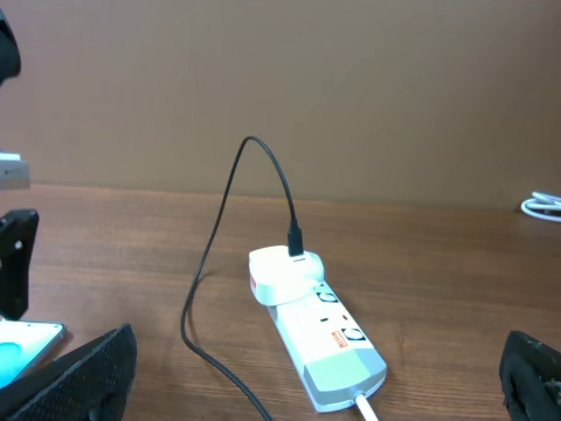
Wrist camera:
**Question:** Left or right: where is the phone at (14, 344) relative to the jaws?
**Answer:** I'd say left.

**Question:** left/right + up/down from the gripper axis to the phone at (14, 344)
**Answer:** You'd move 10.2 inches left and 6.5 inches down.

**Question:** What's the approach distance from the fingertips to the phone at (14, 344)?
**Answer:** That'd be 6.6 inches.

